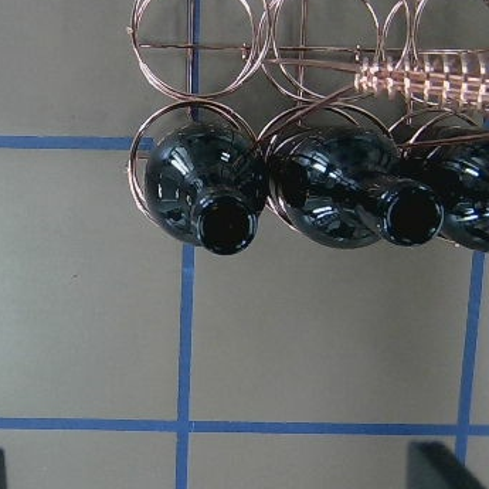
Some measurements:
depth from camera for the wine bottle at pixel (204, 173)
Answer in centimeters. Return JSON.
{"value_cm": 35}
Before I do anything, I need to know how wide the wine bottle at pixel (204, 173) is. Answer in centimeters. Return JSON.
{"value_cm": 7}
